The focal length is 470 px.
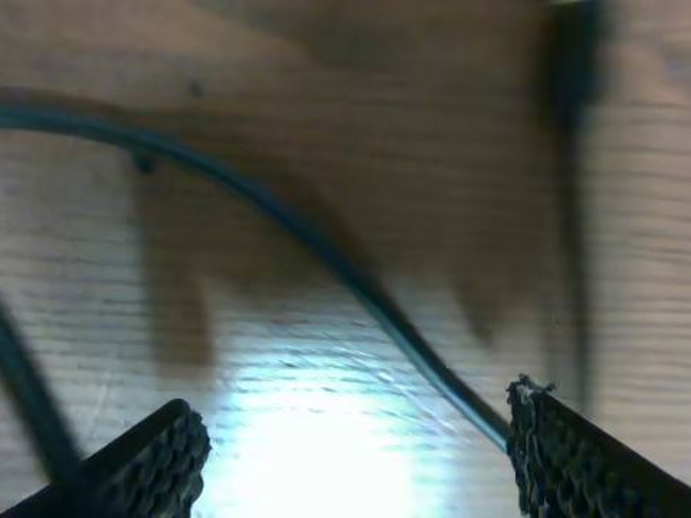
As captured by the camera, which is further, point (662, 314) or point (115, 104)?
point (662, 314)

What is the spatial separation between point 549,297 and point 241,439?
8.3cm

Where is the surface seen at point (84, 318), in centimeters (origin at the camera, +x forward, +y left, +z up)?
(10.4, 5.8, -1.3)

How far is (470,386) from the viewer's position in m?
0.117

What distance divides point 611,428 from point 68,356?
13.8 centimetres

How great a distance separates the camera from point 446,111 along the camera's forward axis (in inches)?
3.98

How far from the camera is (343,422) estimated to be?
0.381 feet

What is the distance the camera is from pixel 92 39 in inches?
3.62

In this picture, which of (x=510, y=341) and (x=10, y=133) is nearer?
(x=10, y=133)

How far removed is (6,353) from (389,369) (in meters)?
0.087

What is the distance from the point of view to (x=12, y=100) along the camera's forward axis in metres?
0.093

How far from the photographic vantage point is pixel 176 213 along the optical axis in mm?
101

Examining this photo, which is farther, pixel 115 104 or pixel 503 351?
pixel 503 351

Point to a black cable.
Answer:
[292, 220]

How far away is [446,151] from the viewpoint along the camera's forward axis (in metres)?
0.103

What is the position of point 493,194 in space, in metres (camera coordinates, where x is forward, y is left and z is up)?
(0.106, -0.034, 0.015)

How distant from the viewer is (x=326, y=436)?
11.7cm

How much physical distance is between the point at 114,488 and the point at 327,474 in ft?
0.209
